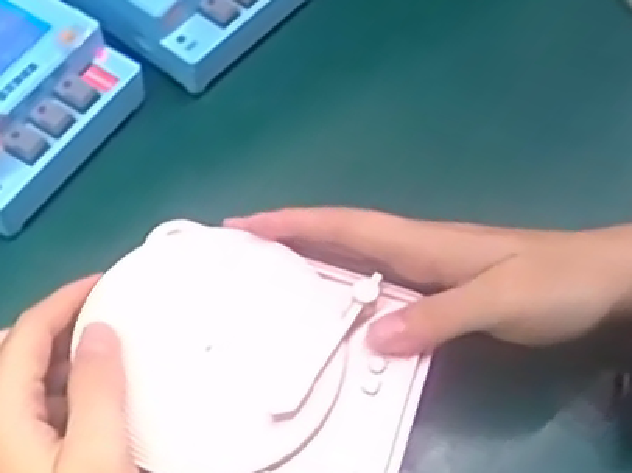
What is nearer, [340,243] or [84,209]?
[340,243]

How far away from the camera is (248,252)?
0.39 meters

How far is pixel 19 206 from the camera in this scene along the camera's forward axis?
0.43 meters

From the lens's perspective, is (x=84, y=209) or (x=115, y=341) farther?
(x=84, y=209)

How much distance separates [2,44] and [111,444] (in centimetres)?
21.4

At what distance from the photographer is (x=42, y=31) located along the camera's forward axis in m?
0.45

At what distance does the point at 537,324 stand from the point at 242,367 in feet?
0.37

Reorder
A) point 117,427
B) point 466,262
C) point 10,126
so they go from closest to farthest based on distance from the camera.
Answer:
point 117,427 < point 466,262 < point 10,126

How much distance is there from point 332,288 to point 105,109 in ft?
0.49

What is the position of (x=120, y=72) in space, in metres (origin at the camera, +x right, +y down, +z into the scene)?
(-0.095, -0.080, 0.465)

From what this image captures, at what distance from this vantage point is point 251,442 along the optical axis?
0.35 meters

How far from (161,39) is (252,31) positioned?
5.0 centimetres

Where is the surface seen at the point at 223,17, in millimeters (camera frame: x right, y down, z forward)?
(-47, -110, 478)

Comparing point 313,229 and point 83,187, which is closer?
point 313,229

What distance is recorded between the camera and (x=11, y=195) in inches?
16.69

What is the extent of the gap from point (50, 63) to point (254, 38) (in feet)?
0.36

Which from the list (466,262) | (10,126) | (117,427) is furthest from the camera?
(10,126)

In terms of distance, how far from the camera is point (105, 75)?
462 mm

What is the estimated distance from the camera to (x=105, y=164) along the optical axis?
46.8cm

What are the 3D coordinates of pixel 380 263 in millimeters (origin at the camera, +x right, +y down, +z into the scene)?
(26, 11, 388)

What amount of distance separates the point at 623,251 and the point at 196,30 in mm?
230

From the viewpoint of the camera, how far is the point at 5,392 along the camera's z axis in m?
0.33

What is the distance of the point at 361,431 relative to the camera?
361mm
